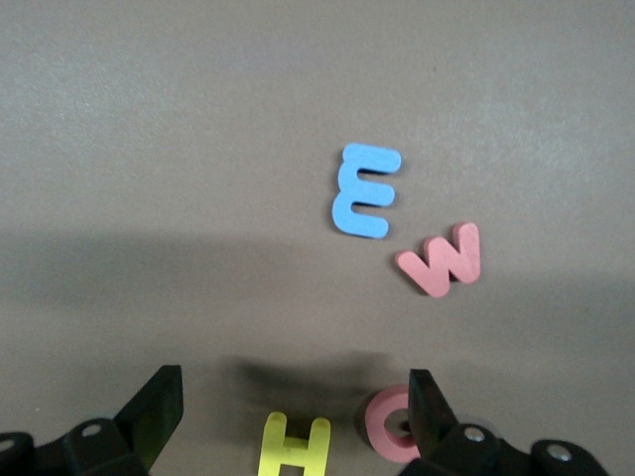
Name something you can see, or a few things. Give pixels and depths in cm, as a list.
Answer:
- red round letter [380, 421]: 16.7 cm

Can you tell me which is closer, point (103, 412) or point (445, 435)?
point (445, 435)

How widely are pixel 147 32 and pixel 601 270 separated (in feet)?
0.720

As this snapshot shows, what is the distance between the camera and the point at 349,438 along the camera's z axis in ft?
0.577

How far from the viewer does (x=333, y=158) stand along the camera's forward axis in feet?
0.536

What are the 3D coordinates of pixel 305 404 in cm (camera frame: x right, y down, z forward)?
(-0.7, 7.4, 17.4)

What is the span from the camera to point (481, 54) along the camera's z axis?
0.158 meters

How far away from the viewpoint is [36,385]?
17.4 centimetres

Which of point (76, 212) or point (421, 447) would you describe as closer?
point (421, 447)

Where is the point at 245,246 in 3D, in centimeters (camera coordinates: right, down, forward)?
(-3.3, 0.2, 16.7)

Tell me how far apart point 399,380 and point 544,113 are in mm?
131

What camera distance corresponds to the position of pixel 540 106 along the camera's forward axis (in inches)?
6.31

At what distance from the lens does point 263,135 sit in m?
0.163

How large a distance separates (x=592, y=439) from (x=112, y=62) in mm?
269

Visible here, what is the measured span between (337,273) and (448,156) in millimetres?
69

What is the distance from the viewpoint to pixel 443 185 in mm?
164

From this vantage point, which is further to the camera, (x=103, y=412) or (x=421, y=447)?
(x=103, y=412)

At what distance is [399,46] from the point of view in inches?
6.24
